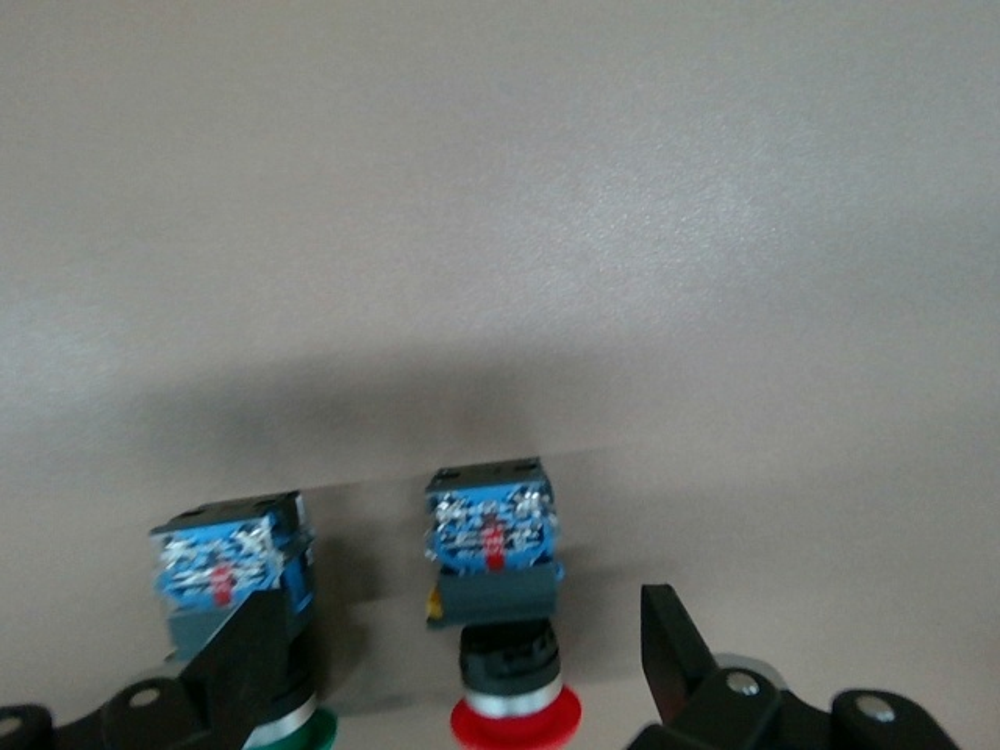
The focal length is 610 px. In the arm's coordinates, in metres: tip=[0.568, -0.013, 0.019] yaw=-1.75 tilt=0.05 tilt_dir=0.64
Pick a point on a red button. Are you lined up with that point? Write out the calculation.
Red button: pixel (503, 617)
Going straight down, the gripper lands at: (465, 590)
Offset right in the image ≈ 0.010 m
Offset up in the image ≈ -0.007 m
Image right, in the arm's axes = (cos(yaw), sin(yaw)) = (cos(-1.75), sin(-1.75)) = (-0.178, -0.984)
Image up, in the arm's axes = (-sin(yaw), cos(yaw)) = (0.984, -0.178)
Move = offset right × image right + offset up × image up = 0.010 × (-0.178, -0.984) + (-0.007) × (0.984, -0.178) = (-0.009, -0.009) m
New position = tip + move = (0.568, -0.013) + (-0.009, -0.009) = (0.559, -0.022) m
Distance to move = √((-0.009)² + (-0.009)²) = 0.013 m
Lined up (within 0.02 m)? 0.013 < 0.02, so yes
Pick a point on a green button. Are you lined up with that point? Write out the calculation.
Green button: pixel (235, 586)
Going straight down, the gripper lands at: (465, 590)
Offset right in the image ≈ -0.064 m
Offset up in the image ≈ 0.002 m
Image right, in the arm's axes = (cos(yaw), sin(yaw)) = (cos(-1.75), sin(-1.75)) = (-0.178, -0.984)
Image up, in the arm's axes = (-sin(yaw), cos(yaw)) = (0.984, -0.178)
Move = offset right × image right + offset up × image up = -0.064 × (-0.178, -0.984) + 0.002 × (0.984, -0.178) = (0.013, 0.063) m
New position = tip + move = (0.568, -0.013) + (0.013, 0.063) = (0.581, 0.050) m
Distance to move = √(0.013² + 0.063²) = 0.064 m
Lined up (within 0.02 m)? 0.064 ≥ 0.02, so no
